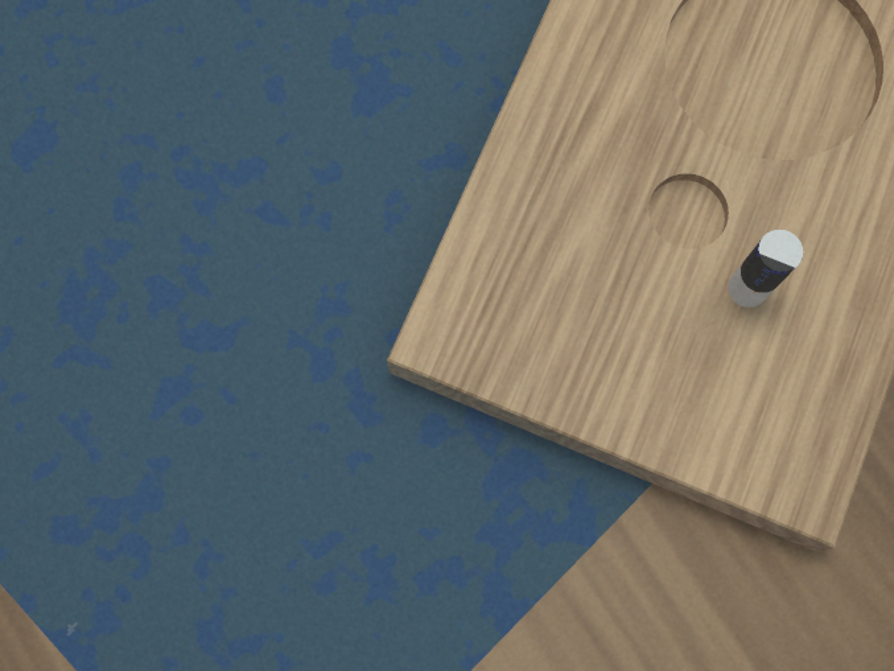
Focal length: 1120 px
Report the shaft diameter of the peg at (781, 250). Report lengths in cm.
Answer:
0.9 cm
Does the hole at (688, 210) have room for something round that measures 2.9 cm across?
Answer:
no
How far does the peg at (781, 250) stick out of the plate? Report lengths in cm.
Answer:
2.5 cm
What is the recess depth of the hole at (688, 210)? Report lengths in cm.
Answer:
0.4 cm
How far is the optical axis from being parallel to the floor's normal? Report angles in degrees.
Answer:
15 deg
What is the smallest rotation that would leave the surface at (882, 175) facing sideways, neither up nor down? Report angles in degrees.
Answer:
90 deg
